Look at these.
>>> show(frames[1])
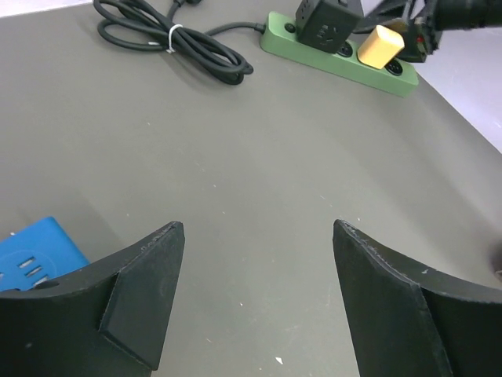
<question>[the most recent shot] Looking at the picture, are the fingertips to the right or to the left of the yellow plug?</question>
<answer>left</answer>
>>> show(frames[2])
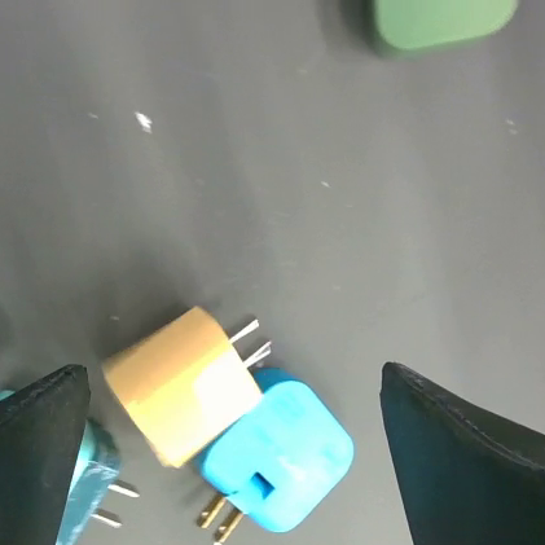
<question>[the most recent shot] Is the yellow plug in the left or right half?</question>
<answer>left</answer>
